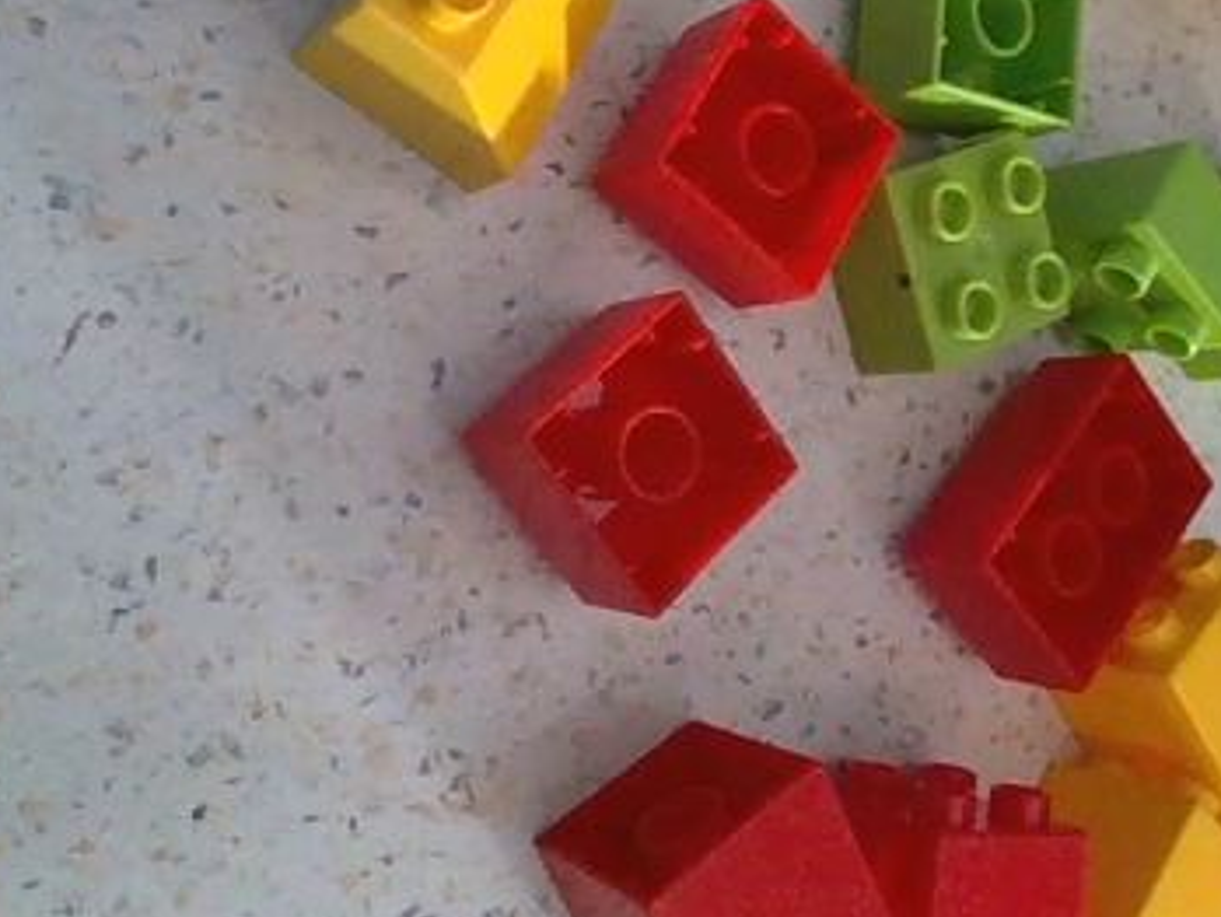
Would shifting the red lego at (746, 159) to the right, in the camera's view, reduce its clearance from the yellow-orange lego at (460, 33)?
No
If the red lego at (746, 159) were knocked directly away from the yellow-orange lego at (460, 33), would it slide toward the left or right edge of the picture?
Right
